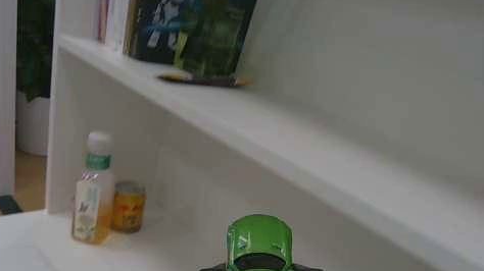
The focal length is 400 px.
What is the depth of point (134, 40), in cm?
55.8
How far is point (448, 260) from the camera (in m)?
0.24
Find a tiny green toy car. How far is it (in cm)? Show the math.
Location: (259, 239)
Endpoints: (227, 263), (292, 263)
Span in pixels = 292 - 227 = 65 px
Physical span ≈ 3.4 cm
Distance from the camera = focal length * physical span / span in pixels = 400 * 3.4 / 65 = 20.9 cm
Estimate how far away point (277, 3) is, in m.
0.61
